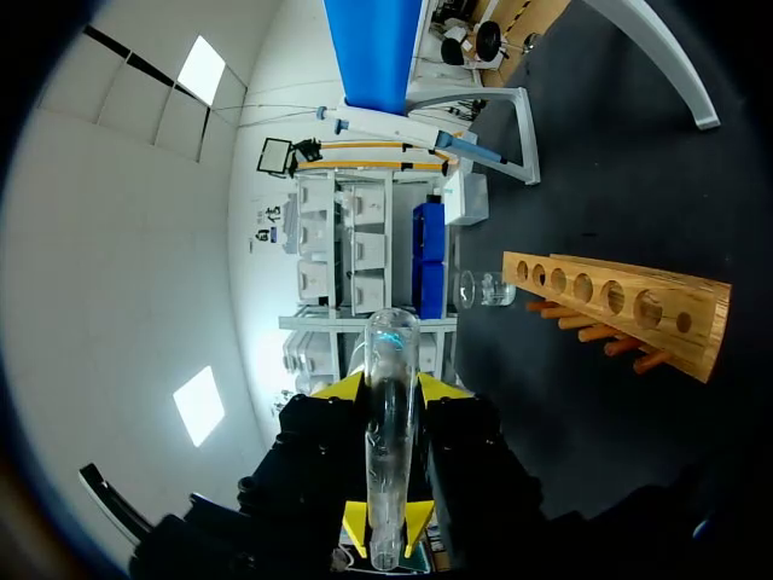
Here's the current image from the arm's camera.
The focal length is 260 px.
- What would you say the width of the white box at pixel (368,247) is? Use m.
- 0.22m
- How far is the white box at pixel (368,247) from where the picture was taken? Use m.
- 1.74m
